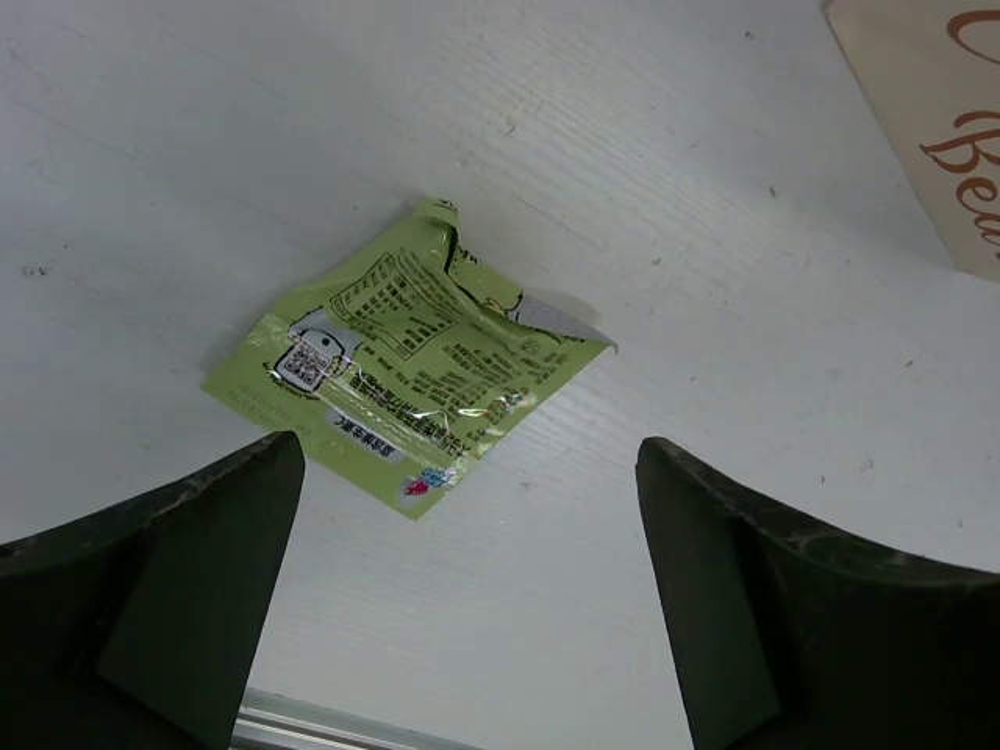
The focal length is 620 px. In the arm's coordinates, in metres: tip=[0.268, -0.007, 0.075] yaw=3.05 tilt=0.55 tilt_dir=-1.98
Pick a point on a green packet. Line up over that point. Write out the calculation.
Green packet: at (403, 360)
Spot straight below the gripper: (442, 373)
Error right in the picture: about -0.012 m
Error up in the picture: about 0.005 m
Picture right, in the arm's axes = (cos(yaw), sin(yaw)) = (cos(3.05), sin(3.05)) = (-0.996, 0.091)
Picture up, in the arm's axes = (-sin(yaw), cos(yaw)) = (-0.091, -0.996)
Move = error right * picture right + error up * picture up = -0.012 * (-0.996, 0.091) + 0.005 * (-0.091, -0.996) = (0.011, -0.006) m
New position = tip + move = (0.268, -0.007) + (0.011, -0.006) = (0.279, -0.013) m
Distance to move = sqrt(0.011^2 + (-0.006)^2) = 0.013 m
Lined up already (within 0.02 m)? 0.013 < 0.02, so yes
